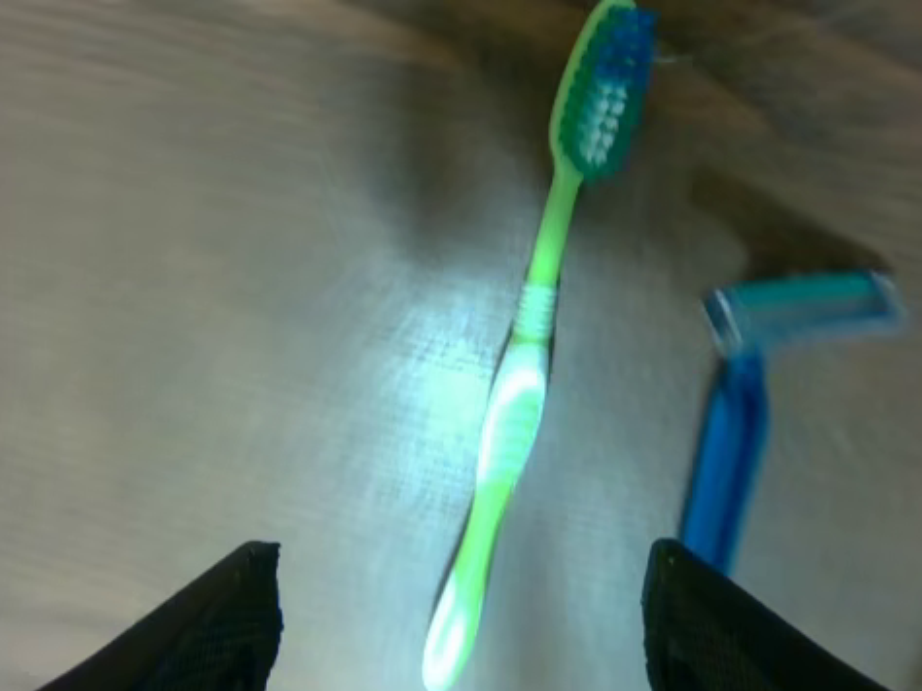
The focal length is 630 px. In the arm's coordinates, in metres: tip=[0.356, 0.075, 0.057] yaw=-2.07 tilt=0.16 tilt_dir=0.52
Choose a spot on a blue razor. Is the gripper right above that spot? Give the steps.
Blue razor: at (814, 308)
Going straight down, the gripper lands at: (479, 400)
Error right in the picture ~ 0.069 m
Error up in the picture ~ 0.028 m
Picture right, in the arm's axes = (cos(yaw), sin(yaw)) = (cos(-2.07), sin(-2.07)) = (-0.479, -0.878)
Picture up, in the arm's axes = (-sin(yaw), cos(yaw)) = (0.878, -0.479)
Move = error right * picture right + error up * picture up = 0.069 * (-0.479, -0.878) + 0.028 * (0.878, -0.479) = (-0.008, -0.074) m
Target = tip + move = (0.356, 0.075) + (-0.008, -0.074) = (0.348, 0.001) m
Length of the move = sqrt((-0.008)**2 + (-0.074)**2) = 0.074 m
Lined up (within 0.02 m)? 0.074 >= 0.02, so no
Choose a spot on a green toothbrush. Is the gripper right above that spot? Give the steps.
Green toothbrush: at (596, 109)
Going straight down, the gripper lands at: (479, 400)
Error right in the picture ~ 0.021 m
Error up in the picture ~ 0.065 m
Picture right, in the arm's axes = (cos(yaw), sin(yaw)) = (cos(-2.07), sin(-2.07)) = (-0.479, -0.878)
Picture up, in the arm's axes = (-sin(yaw), cos(yaw)) = (0.878, -0.479)
Move = error right * picture right + error up * picture up = 0.021 * (-0.479, -0.878) + 0.065 * (0.878, -0.479) = (0.047, -0.050) m
Target = tip + move = (0.356, 0.075) + (0.047, -0.050) = (0.403, 0.025) m
Length of the move = sqrt(0.047**2 + (-0.050)**2) = 0.069 m
Lined up (within 0.02 m)? 0.069 >= 0.02, so no
